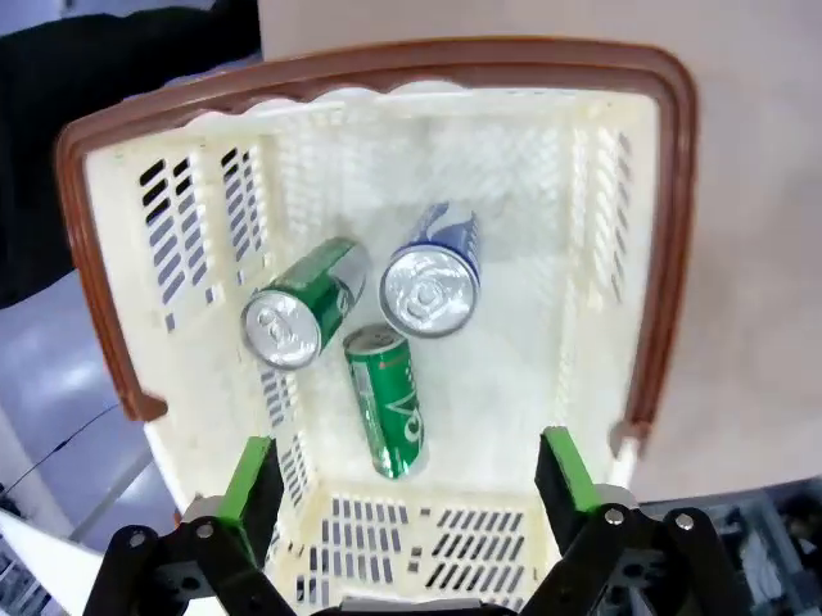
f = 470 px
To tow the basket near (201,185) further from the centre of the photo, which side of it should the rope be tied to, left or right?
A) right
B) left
B
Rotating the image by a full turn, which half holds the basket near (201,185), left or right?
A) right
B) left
B
